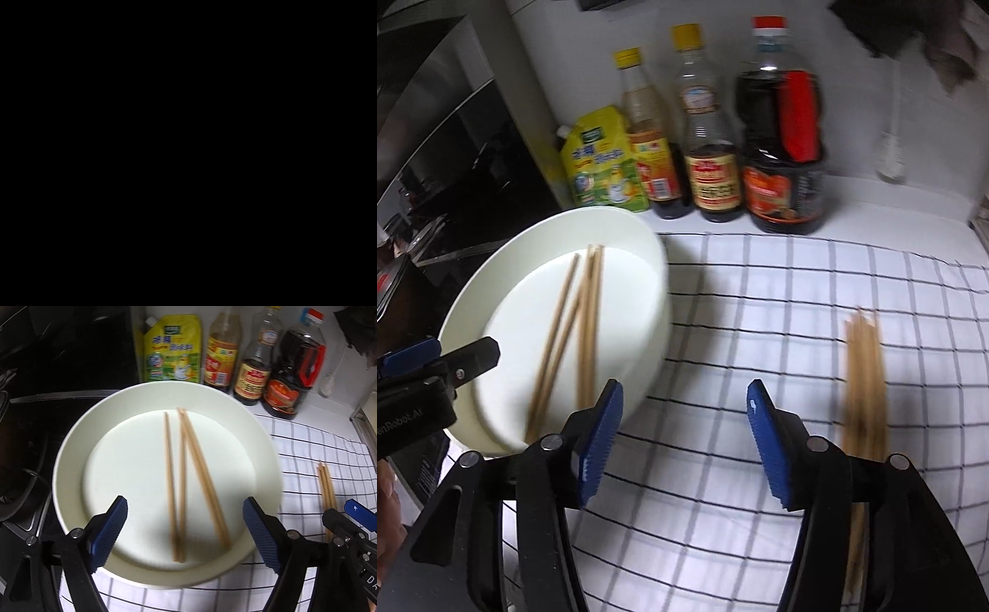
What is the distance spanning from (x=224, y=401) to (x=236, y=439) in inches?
2.60

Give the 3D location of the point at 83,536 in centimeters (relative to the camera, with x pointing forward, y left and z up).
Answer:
(6.7, 5.0, -3.8)

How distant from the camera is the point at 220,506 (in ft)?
0.73

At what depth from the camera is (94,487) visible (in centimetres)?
22.6

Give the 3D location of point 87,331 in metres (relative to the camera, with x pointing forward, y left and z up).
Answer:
(0.236, 0.200, 0.252)

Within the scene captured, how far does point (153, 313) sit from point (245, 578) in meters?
0.51

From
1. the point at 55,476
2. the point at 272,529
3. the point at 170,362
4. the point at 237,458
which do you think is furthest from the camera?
the point at 170,362

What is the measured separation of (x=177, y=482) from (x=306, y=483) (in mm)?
237

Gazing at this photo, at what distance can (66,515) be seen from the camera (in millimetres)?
159

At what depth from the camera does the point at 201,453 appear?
0.871ft

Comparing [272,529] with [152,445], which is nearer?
[272,529]

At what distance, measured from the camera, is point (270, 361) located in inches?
11.04

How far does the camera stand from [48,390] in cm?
36.6

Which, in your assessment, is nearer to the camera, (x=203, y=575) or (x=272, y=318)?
(x=203, y=575)

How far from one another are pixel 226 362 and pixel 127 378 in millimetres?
212

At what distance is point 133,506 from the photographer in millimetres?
217

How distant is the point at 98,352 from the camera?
28.2 centimetres

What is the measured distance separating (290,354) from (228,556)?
0.34 metres

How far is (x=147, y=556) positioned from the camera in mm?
184

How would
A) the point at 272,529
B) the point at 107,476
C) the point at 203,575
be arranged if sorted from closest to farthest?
the point at 272,529, the point at 203,575, the point at 107,476

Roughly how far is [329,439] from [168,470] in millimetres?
373

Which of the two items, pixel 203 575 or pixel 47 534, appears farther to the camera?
pixel 47 534

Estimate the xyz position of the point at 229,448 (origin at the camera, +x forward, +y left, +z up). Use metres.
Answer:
(0.273, -0.066, 0.016)
